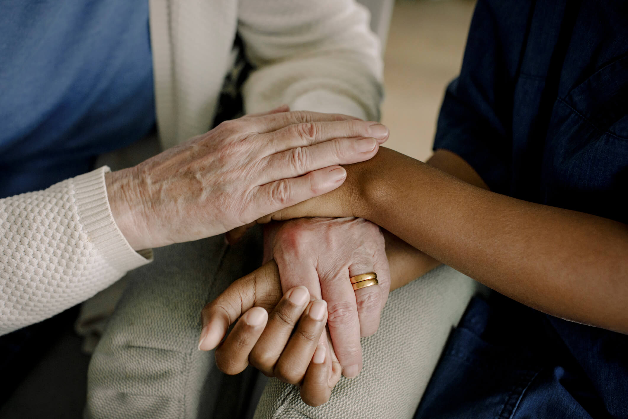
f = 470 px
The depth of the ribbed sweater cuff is 0.344 meters.
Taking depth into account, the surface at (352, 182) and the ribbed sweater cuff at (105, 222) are 0.186 meters apart.
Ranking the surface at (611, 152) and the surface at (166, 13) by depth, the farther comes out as the surface at (166, 13).
